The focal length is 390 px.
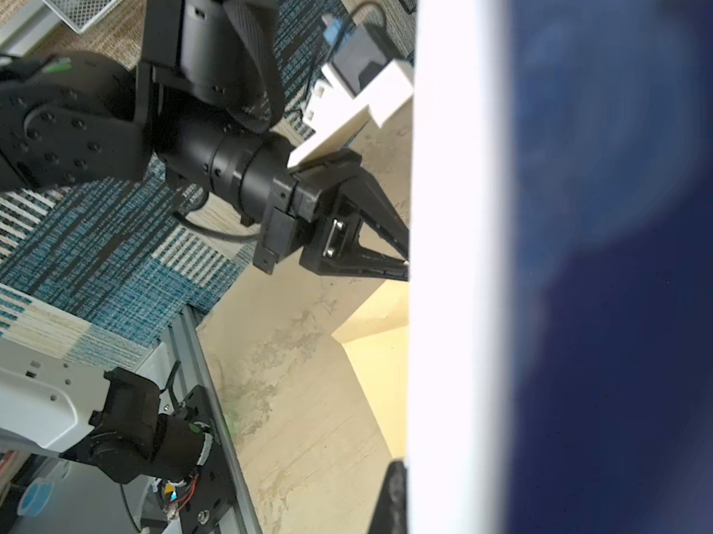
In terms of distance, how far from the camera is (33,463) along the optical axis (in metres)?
0.81

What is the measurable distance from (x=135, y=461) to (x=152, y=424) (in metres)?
0.04

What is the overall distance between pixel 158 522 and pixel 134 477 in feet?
0.30

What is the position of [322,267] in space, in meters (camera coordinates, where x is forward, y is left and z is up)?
(0.280, 0.021, 0.000)

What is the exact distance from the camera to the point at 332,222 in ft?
0.87

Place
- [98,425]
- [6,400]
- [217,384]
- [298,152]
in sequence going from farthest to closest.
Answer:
[217,384], [98,425], [6,400], [298,152]

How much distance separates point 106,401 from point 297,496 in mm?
212

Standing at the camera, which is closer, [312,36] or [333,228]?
[333,228]

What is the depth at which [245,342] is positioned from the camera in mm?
616

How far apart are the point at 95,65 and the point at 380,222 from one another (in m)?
0.21

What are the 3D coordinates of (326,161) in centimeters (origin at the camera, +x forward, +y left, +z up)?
(26.7, 1.8, 6.5)

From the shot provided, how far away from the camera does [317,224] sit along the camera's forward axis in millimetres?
270

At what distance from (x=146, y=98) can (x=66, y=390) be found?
0.28m

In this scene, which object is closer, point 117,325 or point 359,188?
point 359,188

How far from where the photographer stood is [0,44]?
54.6 centimetres

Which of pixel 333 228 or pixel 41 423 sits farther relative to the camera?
pixel 41 423

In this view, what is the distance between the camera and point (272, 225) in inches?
10.06

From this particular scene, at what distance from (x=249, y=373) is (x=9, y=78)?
399 mm

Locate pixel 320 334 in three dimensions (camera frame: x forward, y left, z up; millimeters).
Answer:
(517, 42, -81)

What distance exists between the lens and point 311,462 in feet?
1.39

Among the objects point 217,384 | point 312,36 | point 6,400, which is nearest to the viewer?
point 6,400

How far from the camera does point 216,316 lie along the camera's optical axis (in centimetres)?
70.9

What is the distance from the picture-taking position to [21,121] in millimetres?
253
